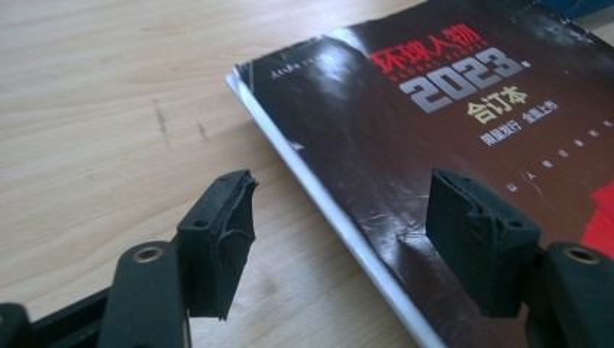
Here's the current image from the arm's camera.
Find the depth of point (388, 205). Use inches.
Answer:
Its depth is about 4.7 in.
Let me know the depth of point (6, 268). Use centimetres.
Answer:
Estimated at 14.2 cm.
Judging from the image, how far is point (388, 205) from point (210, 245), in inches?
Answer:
That's roughly 2.9 in.
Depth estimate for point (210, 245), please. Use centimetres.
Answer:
Somewhere near 6.7 cm.
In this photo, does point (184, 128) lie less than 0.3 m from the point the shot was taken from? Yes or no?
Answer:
Yes.
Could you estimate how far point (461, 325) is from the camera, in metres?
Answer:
I'd say 0.092 m.
